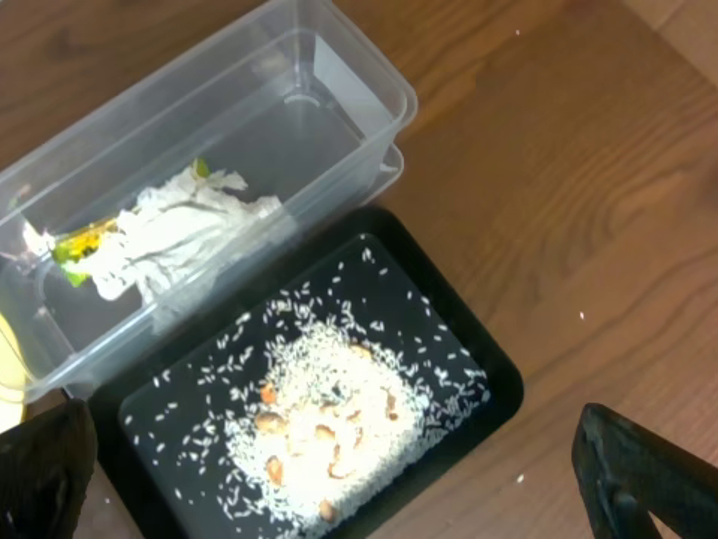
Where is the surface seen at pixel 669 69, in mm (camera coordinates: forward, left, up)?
(470, -290, 187)

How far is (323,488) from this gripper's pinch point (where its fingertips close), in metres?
0.289

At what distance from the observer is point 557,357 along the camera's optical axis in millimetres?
396

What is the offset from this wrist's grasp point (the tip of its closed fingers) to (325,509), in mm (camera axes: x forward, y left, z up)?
(257, 18, -140)

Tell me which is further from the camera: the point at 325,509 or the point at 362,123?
the point at 362,123

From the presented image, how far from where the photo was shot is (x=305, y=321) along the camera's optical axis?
1.261ft

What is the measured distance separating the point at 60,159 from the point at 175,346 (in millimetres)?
155

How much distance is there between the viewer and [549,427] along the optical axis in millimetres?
382

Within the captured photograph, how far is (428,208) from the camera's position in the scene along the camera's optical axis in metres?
0.419

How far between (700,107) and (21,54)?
629 millimetres

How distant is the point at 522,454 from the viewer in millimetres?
375

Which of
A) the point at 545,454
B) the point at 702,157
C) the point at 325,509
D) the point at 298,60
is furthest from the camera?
the point at 702,157

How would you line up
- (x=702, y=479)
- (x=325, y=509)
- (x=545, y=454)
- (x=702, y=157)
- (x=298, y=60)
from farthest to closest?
(x=702, y=157)
(x=298, y=60)
(x=545, y=454)
(x=325, y=509)
(x=702, y=479)

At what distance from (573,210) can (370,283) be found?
7.43 inches

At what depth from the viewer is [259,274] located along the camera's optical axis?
380mm

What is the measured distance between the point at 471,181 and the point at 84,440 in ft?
1.263

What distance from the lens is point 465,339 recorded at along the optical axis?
386 mm

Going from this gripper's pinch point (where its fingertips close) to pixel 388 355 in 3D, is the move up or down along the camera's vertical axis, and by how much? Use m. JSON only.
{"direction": "down", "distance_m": 0.033}

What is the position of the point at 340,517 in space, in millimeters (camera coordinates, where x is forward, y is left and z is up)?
(351, 14, -180)

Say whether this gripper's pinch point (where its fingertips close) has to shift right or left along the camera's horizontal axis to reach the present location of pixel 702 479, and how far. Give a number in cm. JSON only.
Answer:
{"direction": "right", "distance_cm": 5.2}

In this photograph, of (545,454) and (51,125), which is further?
(51,125)

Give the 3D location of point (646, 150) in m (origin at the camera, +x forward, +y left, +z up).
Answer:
(0.447, -0.256, 0.106)

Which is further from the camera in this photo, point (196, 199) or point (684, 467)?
point (196, 199)

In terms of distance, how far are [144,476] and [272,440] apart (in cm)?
9.7

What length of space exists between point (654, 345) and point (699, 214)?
126mm

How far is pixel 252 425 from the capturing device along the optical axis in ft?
1.186

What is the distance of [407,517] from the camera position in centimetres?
35.8
